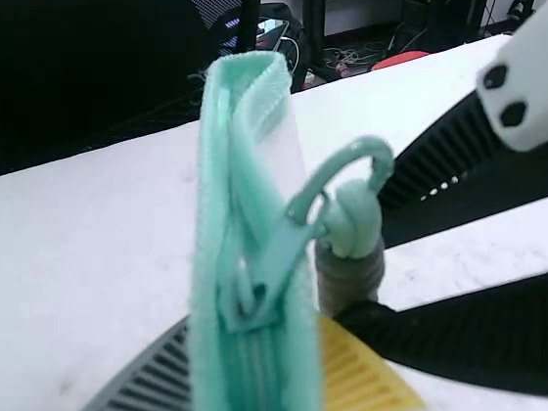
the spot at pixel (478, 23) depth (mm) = 2116
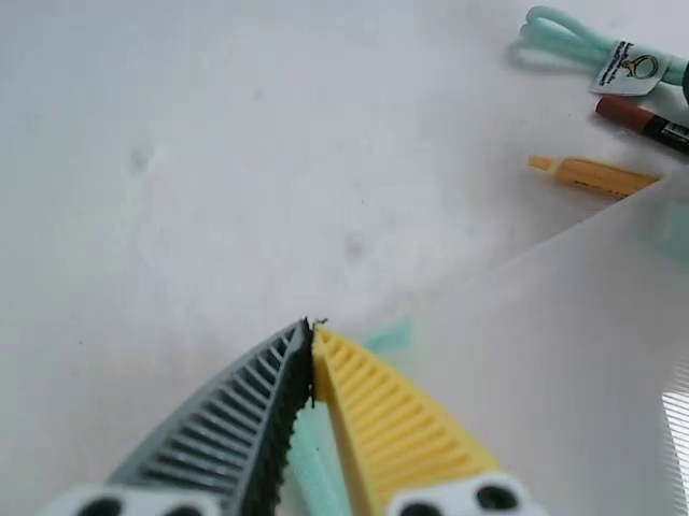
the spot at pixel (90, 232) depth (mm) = 256
